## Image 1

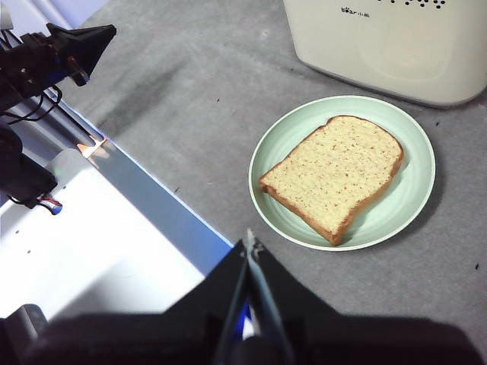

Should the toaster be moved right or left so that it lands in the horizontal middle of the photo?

left

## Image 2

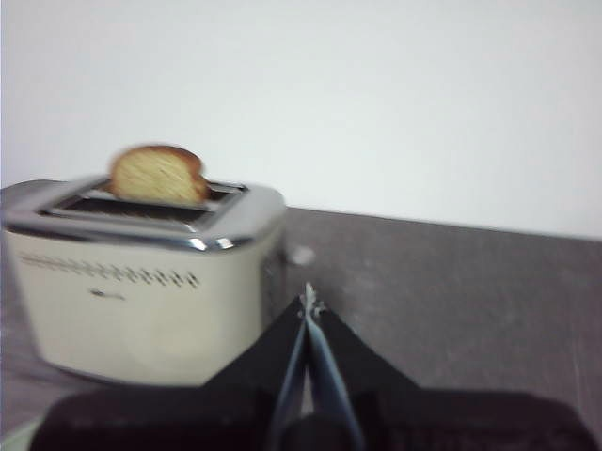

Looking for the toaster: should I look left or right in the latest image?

left

